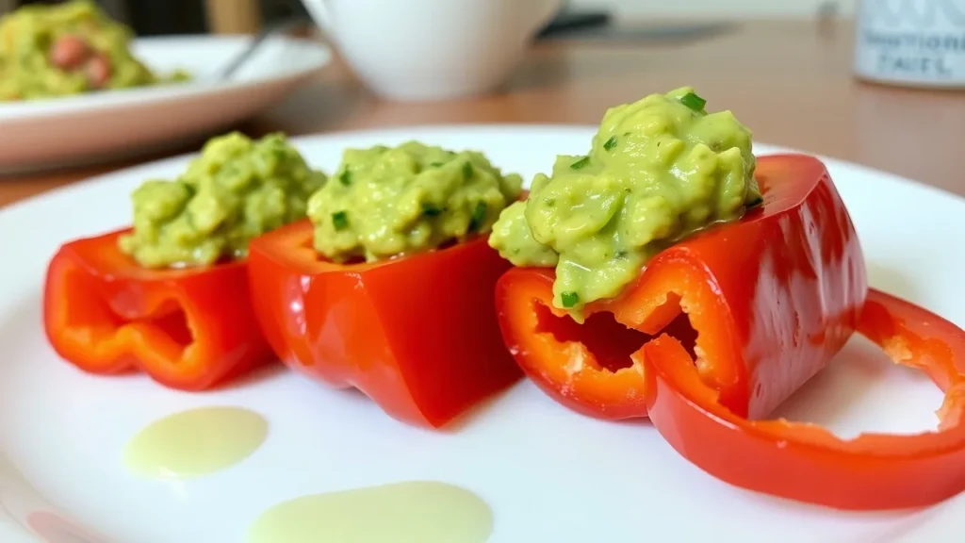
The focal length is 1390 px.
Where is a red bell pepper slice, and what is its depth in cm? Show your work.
Position in the image: (711, 300)
Edges: (526, 370), (858, 254)
Size in pixels = sqrt((858 - 526)^2 + (370 - 254)^2) = 352 px
Actual size: about 7.1 cm
Distance = focal length * actual size / size in pixels = 1390 * 7.1 / 352 = 28.0 cm
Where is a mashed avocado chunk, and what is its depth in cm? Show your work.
Position in the image: (630, 195)
Edges: (516, 265), (742, 125)
Size in pixels = sqrt((742 - 516)^2 + (265 - 125)^2) = 266 px
Actual size: about 5.2 cm
Distance = focal length * actual size / size in pixels = 1390 * 5.2 / 266 = 27.2 cm
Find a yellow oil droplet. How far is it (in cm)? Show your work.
Position in the image: (196, 442)
Edges: (124, 459), (268, 425)
Size in pixels = sqrt((268 - 124)^2 + (459 - 425)^2) = 148 px
Actual size: about 3.2 cm
Distance = focal length * actual size / size in pixels = 1390 * 3.2 / 148 = 30.1 cm
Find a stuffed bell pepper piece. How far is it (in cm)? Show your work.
Position in the image: (678, 262)
Edges: (498, 282), (858, 254)
Size in pixels = sqrt((858 - 498)^2 + (282 - 254)^2) = 361 px
Actual size: about 7.1 cm
Distance = focal length * actual size / size in pixels = 1390 * 7.1 / 361 = 27.3 cm
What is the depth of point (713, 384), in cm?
26.6
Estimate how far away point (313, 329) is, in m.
0.308
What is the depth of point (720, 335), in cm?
26.3
